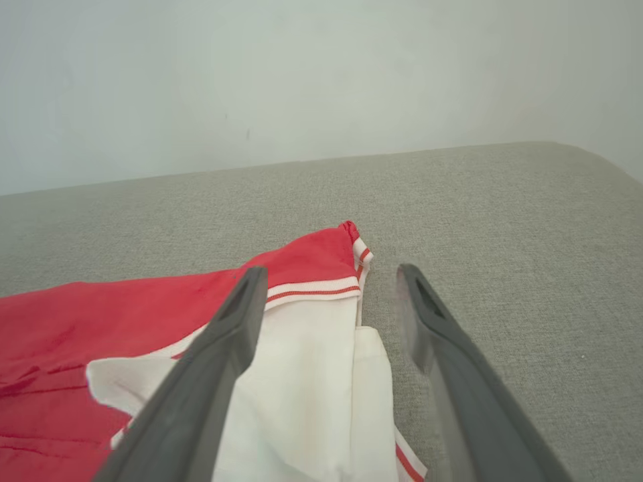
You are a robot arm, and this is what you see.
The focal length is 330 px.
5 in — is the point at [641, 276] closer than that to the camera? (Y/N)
N

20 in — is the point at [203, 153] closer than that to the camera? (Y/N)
N

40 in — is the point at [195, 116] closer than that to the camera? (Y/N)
Y

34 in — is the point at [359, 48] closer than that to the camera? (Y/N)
Y

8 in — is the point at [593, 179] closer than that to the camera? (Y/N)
N

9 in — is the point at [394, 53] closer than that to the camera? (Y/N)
N

